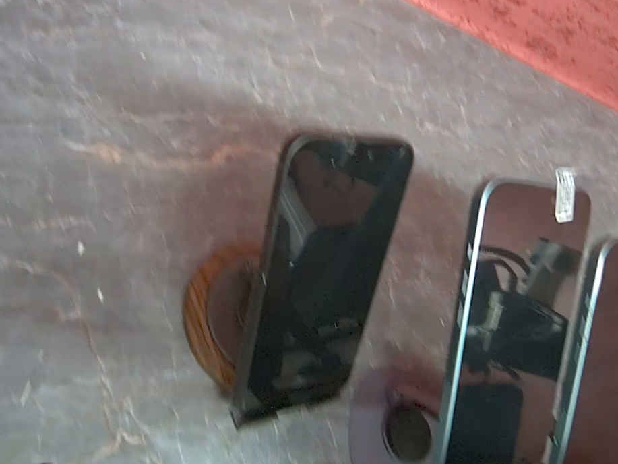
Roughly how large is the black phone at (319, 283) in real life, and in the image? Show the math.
Physical span ≈ 14.1 cm
Edge pixels: (293, 404), (351, 136)
Span in pixels = sqrt((351 - 293)^2 + (404 - 136)^2) = 274 px
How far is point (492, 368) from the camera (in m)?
0.22
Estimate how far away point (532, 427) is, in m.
0.24
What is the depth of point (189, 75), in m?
0.35
